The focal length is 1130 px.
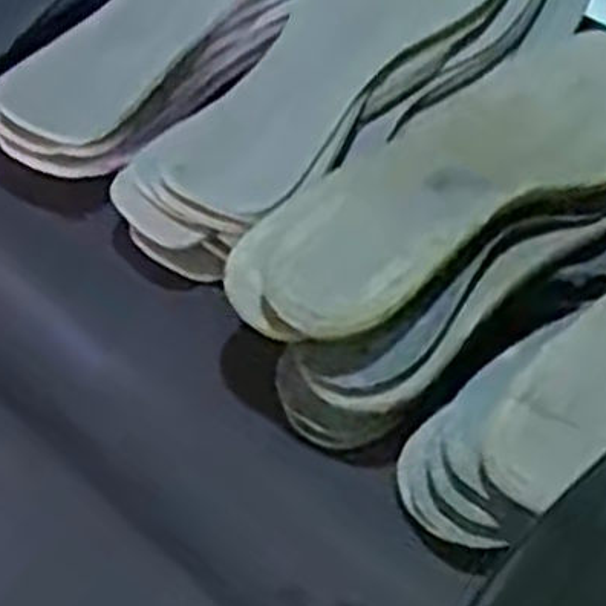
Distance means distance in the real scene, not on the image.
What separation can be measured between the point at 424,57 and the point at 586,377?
0.632 ft

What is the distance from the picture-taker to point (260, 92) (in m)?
0.521

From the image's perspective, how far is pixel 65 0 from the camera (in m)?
0.652

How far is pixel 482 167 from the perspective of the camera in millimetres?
466

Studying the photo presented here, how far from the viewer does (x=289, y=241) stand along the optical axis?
0.440 meters

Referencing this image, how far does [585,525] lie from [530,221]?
17.9 cm

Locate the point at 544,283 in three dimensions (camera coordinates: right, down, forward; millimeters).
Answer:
(105, -9, 494)

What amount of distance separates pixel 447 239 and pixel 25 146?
212mm

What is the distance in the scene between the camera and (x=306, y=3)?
1.848 ft

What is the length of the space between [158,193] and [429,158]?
0.388 feet

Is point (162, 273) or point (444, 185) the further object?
point (162, 273)

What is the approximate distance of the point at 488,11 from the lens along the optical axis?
1.799 feet

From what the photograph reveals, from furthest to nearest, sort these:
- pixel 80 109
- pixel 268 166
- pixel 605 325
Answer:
1. pixel 80 109
2. pixel 268 166
3. pixel 605 325

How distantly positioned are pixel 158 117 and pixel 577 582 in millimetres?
310

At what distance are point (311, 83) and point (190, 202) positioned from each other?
3.48 inches

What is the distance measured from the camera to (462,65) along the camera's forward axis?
1.803 feet

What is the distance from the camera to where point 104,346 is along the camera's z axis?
0.522 m

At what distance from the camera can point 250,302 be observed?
437 mm

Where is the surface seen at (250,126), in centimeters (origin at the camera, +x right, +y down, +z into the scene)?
(-2.4, -8.0, 50.5)

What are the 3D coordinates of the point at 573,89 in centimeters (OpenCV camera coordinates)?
(12.6, -10.0, 52.5)

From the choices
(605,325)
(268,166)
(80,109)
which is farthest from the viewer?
(80,109)

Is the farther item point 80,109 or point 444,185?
point 80,109

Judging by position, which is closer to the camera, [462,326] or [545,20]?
[462,326]
